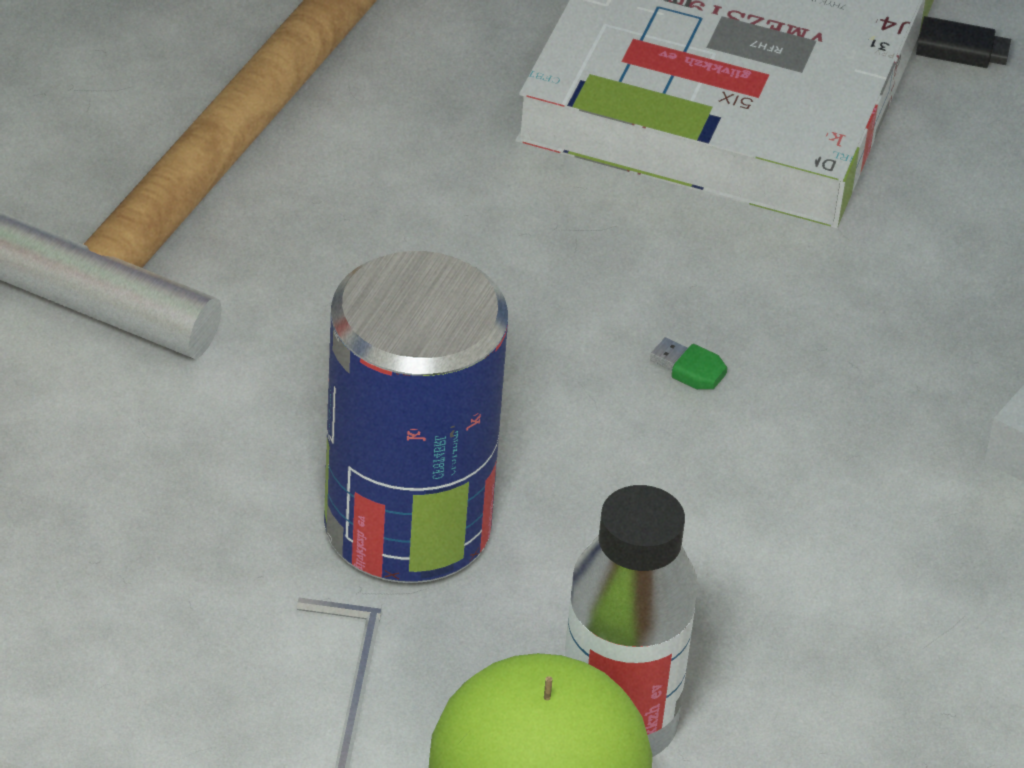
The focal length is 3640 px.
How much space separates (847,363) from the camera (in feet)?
4.98

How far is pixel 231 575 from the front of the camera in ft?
4.64

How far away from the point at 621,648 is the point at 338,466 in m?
0.14

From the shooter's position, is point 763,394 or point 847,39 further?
point 847,39

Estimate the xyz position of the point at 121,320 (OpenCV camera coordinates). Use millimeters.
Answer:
(-160, -26, 1491)

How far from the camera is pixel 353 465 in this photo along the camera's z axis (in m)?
1.38

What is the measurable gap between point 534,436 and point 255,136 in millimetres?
206

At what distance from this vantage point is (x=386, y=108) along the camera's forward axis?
1.62 meters

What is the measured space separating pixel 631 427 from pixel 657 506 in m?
0.19

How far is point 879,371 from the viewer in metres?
1.51

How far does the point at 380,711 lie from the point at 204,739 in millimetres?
67

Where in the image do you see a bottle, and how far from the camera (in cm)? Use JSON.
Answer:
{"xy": [637, 605], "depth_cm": 130.0}

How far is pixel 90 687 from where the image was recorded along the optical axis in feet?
4.49

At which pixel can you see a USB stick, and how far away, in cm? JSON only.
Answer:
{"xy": [690, 364], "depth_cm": 150.0}

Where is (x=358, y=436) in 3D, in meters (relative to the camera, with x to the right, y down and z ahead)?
(-0.058, 0.020, 1.364)

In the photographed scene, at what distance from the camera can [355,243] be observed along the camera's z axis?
155.2 centimetres

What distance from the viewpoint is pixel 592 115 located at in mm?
1583

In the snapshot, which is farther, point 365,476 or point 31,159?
point 31,159

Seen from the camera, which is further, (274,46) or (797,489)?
(274,46)
